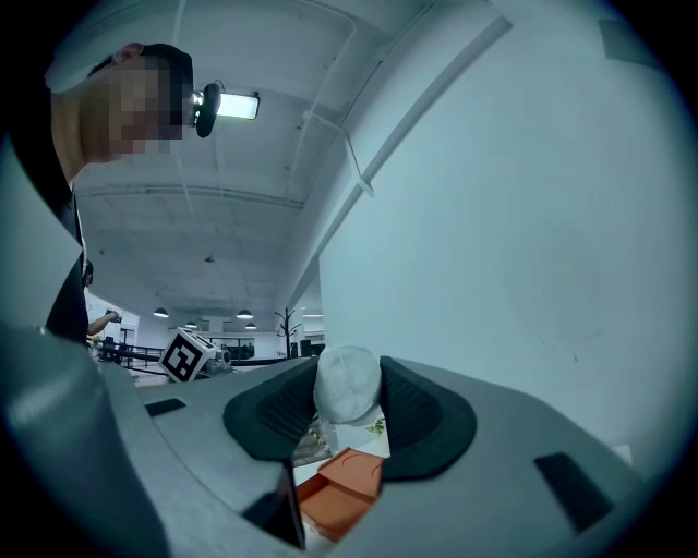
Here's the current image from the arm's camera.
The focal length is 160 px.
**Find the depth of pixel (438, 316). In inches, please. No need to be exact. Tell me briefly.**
Pixel (438, 316) appears at a camera distance of 21 inches.

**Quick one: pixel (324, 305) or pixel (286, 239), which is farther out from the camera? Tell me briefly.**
Comparing pixel (324, 305) and pixel (286, 239), the more distant object is pixel (286, 239).

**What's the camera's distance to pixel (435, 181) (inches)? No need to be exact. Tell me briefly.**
In this image, the depth of pixel (435, 181) is roughly 23 inches.

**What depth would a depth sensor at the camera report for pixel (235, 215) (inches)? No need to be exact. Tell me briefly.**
In this image, the depth of pixel (235, 215) is roughly 106 inches.

